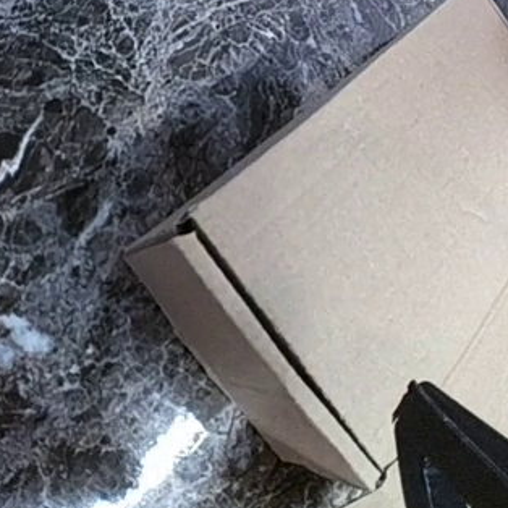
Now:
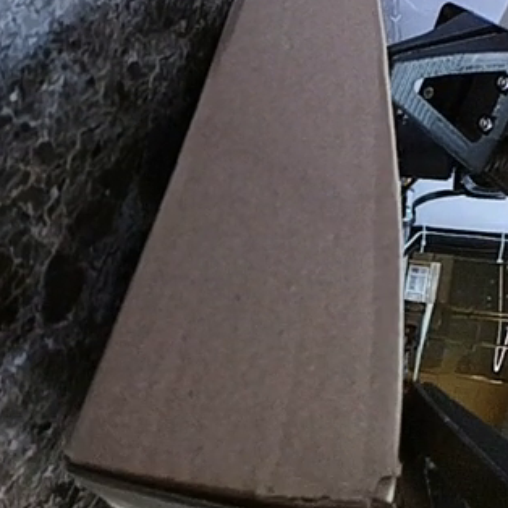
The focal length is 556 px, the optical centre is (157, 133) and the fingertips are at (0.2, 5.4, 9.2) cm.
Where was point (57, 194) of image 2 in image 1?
[158, 397]
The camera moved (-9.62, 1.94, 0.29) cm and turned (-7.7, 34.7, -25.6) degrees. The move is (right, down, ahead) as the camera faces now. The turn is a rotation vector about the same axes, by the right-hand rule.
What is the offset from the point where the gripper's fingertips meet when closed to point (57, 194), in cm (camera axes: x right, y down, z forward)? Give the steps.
Same point in image 1: (158, 397)
Lens distortion: large, but it has little effect on this depth
Without the rotation = (158, 397) rotated by (7.7, -34.7, 25.6) degrees = (-341, 253)
Shift in x = -341 − 57 = -398 px
Pixels from centre = -341 − 157 = -498 px
Depth = (focal length × move right − pixels from centre × move ahead) ÷ shift = (556 × (-9.62) − (-498) × 0.29) ÷ (-398) = (-5348.72 − (-144.42)) ÷ (-398) = -5204.3 ÷ (-398) = 13.1 cm
Right of the camera = (x − centre x) × depth ÷ focal length = (57 − 157) × 13.1 ÷ 556 = -2.4 cm
Down from the camera = (y − centre y) × depth ÷ focal length = (194 − 133) × 13.1 ÷ 556 = 1.4 cm
Offset = (right, down, depth) − fingertips = (-2.4, 1.4, 13.1) − (0.2, 5.4, 9.2) = (-2.6, -4.0, 3.9) cm
Between the fingers? no
